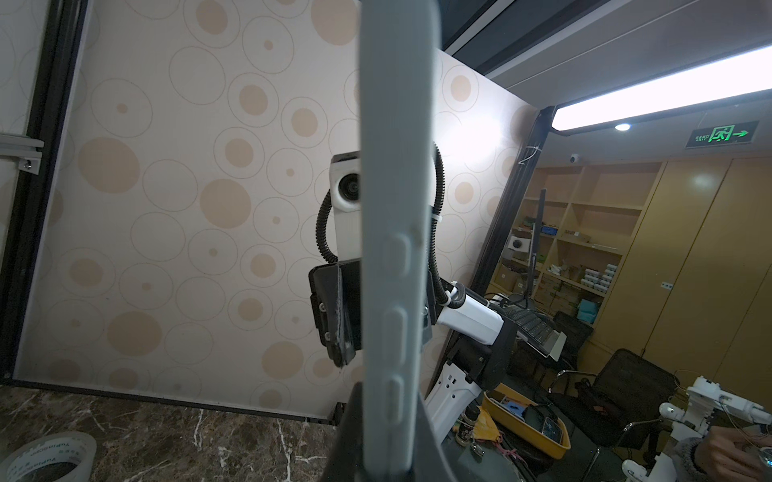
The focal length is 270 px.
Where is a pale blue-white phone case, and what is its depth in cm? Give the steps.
Location: (393, 250)
Edge pixels: (361, 239), (428, 241)
Size in the image = sqrt((428 - 361)**2 + (241 - 239)**2) = 67 px
Real size ~ 1.2 cm
Distance from the camera = focal length * real size / size in the image = 270 * 1.2 / 67 = 4.8 cm
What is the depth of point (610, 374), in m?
2.25
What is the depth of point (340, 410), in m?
0.76
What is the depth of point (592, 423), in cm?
197.9
